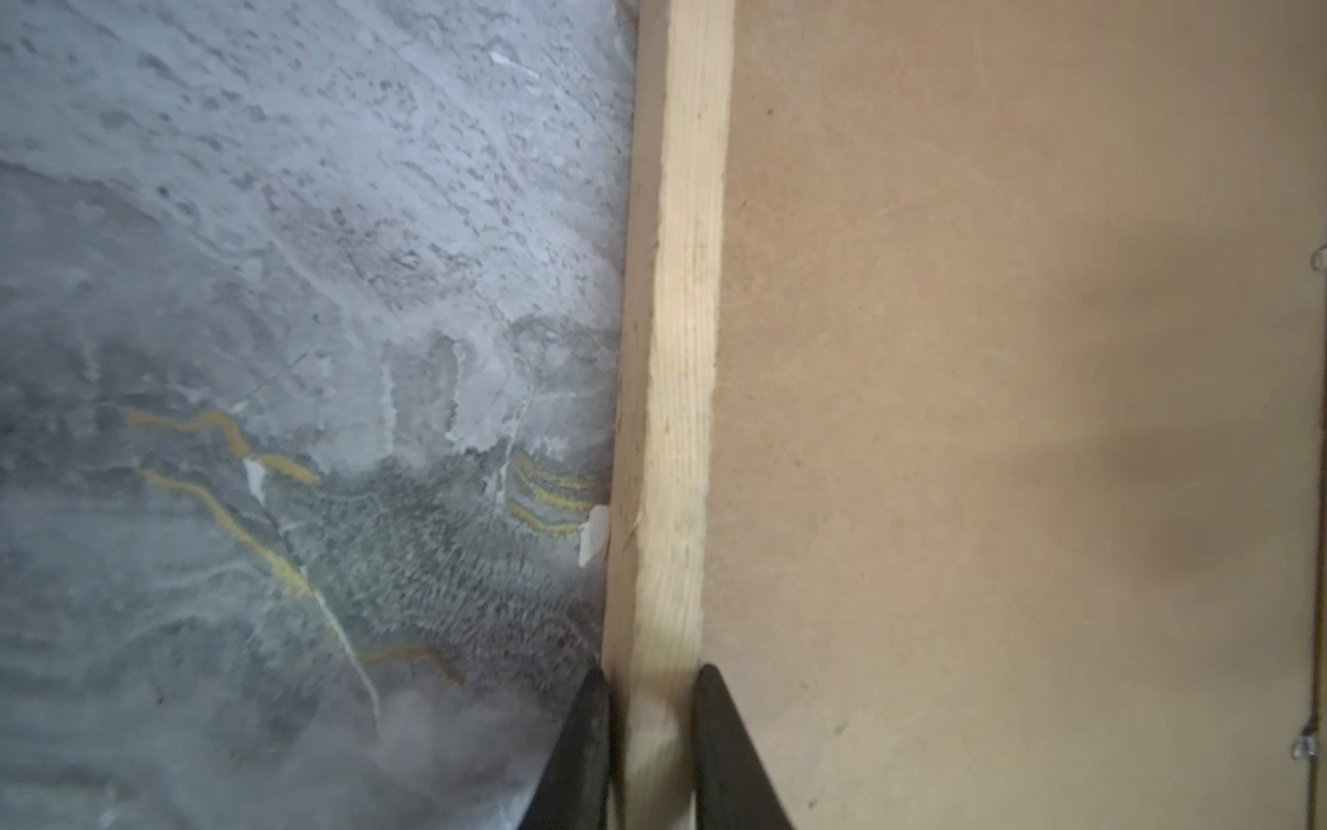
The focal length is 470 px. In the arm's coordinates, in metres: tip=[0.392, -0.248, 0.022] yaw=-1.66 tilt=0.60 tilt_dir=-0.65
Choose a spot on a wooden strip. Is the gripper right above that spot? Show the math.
Wooden strip: pixel (678, 360)
Where the gripper would land: (645, 697)
Offset right in the image ≈ 0.002 m
Offset up in the image ≈ 0.062 m
Image right, in the arm's axes = (cos(yaw), sin(yaw)) = (cos(-1.66), sin(-1.66)) = (-0.089, -0.996)
Image up, in the arm's axes = (-sin(yaw), cos(yaw)) = (0.996, -0.089)
Move = offset right * image right + offset up * image up = 0.002 * (-0.089, -0.996) + 0.062 * (0.996, -0.089) = (0.062, -0.008) m
Goal = tip + move = (0.392, -0.248) + (0.062, -0.008) = (0.454, -0.256) m
Length of the move = sqrt(0.062^2 + (-0.008)^2) = 0.063 m
Lined up (within 0.02 m)? 0.063 >= 0.02, so no
